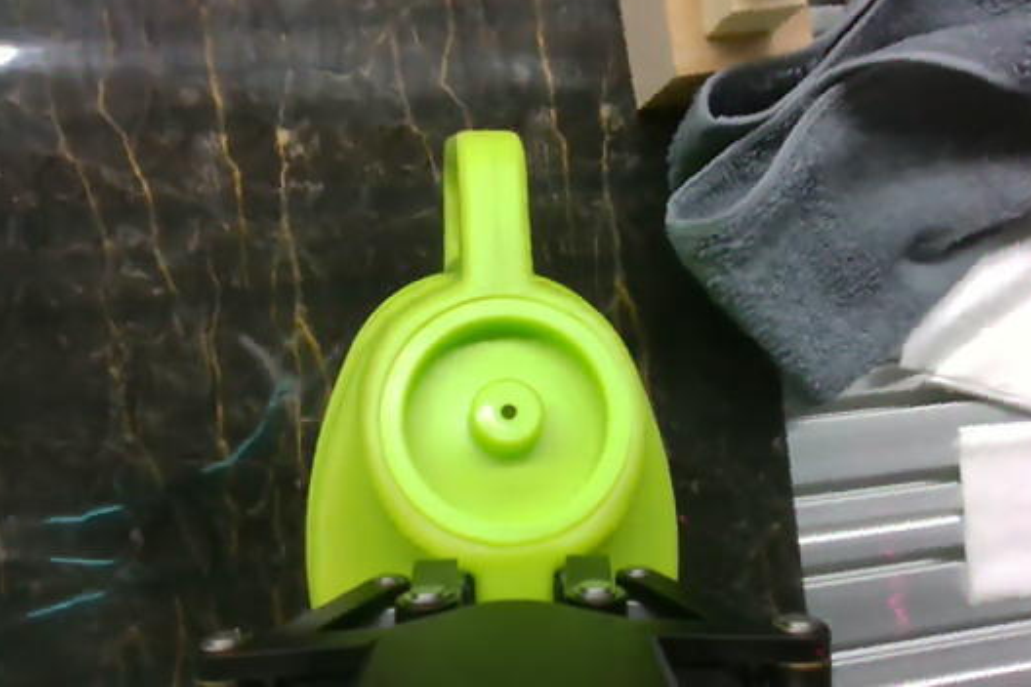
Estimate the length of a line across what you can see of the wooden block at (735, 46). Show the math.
True size ≈ 8.0 cm
Endpoints: (627, 46), (801, 46)
Apparent size = 801 - 627 = 174 px
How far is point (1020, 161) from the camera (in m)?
0.41
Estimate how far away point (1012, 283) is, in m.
0.44
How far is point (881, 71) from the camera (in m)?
0.36
